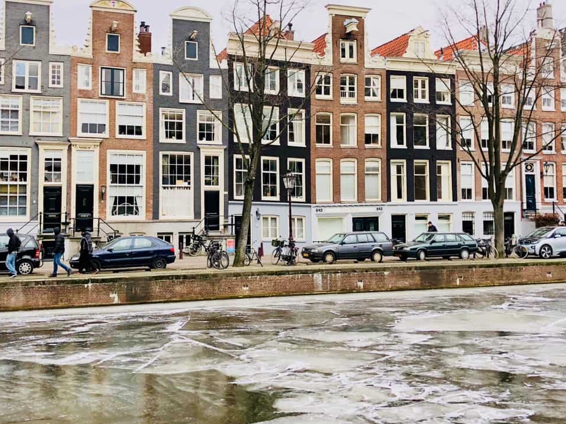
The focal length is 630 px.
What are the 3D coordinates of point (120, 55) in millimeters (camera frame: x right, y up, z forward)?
(-10099, 9736, 39148)

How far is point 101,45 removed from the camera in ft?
127

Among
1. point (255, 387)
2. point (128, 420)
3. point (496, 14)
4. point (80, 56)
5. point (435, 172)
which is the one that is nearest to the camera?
point (128, 420)

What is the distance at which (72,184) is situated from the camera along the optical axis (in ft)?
123

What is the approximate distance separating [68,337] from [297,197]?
3014 cm

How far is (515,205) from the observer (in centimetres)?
4706

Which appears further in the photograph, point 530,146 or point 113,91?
point 530,146

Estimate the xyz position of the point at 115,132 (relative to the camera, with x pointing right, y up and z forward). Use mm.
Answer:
(-10256, 4851, 38646)

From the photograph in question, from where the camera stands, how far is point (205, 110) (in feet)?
133

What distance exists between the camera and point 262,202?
135 feet

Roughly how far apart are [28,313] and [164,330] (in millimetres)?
5271

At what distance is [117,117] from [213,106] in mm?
6124

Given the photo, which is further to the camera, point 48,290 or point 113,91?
point 113,91

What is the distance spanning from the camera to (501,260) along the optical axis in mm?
26045

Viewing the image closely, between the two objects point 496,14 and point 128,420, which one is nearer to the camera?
point 128,420

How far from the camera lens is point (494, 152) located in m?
30.5

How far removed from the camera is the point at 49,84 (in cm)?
3765

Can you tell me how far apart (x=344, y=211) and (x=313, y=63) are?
411 inches

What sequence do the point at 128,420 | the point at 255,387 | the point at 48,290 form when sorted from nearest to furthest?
the point at 128,420
the point at 255,387
the point at 48,290

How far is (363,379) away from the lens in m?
8.84

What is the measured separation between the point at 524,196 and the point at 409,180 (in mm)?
9655

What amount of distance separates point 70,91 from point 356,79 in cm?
1898

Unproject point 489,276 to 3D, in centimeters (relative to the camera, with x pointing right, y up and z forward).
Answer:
(779, -244, 2377)
